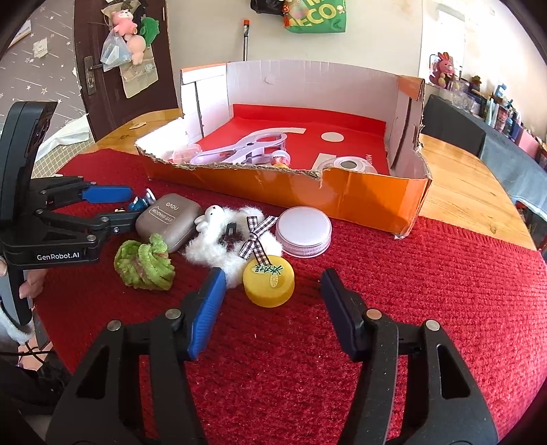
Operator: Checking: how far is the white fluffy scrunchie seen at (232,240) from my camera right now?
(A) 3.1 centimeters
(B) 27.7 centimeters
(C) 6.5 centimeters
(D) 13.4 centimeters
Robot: D
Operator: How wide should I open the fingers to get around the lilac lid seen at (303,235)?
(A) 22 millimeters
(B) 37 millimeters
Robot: B
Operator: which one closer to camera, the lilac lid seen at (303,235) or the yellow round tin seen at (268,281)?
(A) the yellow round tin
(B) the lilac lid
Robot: A
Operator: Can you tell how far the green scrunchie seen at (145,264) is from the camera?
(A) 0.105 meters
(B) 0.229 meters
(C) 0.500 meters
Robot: A
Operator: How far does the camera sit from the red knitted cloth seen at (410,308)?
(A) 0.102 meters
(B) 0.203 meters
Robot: A
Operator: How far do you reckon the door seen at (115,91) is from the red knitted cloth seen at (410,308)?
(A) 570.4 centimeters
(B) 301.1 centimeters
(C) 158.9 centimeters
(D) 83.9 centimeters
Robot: C
